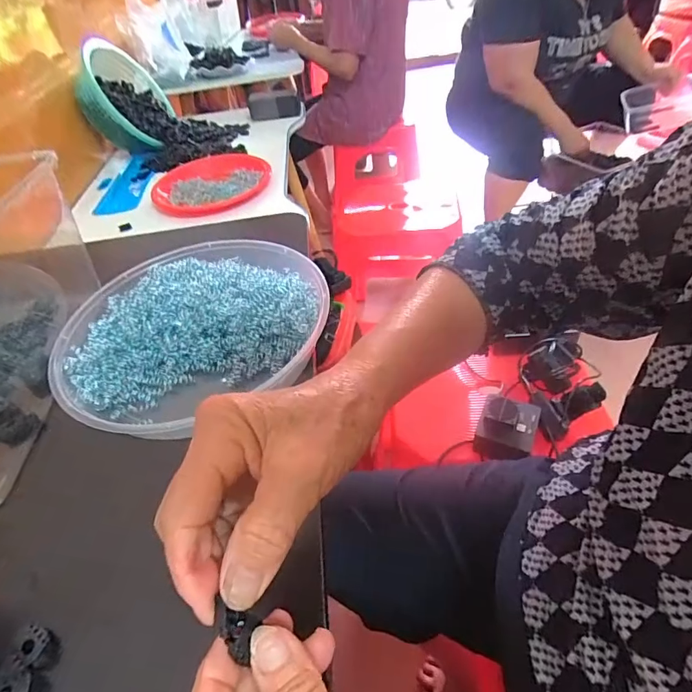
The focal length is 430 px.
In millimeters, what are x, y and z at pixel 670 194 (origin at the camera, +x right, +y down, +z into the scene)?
(151, -70, 202)

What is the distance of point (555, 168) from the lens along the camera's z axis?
1.476m

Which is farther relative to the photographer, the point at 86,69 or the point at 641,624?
the point at 86,69

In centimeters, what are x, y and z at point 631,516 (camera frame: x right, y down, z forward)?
(15.2, 9.1, 23.1)

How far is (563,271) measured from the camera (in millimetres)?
264

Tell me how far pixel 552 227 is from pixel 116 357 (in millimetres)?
354

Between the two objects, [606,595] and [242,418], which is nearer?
[242,418]

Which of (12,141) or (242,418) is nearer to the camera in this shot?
(242,418)

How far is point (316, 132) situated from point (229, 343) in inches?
53.39

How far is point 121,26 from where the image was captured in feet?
4.130

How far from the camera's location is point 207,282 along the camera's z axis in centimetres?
39.3

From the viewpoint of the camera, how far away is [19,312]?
454 millimetres

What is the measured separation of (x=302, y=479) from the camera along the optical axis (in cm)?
17.2

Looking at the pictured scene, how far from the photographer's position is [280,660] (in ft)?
0.575

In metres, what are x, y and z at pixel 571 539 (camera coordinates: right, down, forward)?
(0.147, 0.126, 0.283)

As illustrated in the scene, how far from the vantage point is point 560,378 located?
0.637 m

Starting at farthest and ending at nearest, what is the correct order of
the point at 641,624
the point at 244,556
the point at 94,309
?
the point at 94,309
the point at 641,624
the point at 244,556

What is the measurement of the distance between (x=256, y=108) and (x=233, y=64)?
26.0 cm

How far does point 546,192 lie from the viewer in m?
1.561

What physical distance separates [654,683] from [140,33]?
5.533 feet

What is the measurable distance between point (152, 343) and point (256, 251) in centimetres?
14.5

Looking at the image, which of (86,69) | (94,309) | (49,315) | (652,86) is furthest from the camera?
(652,86)

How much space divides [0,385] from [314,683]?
0.386 metres
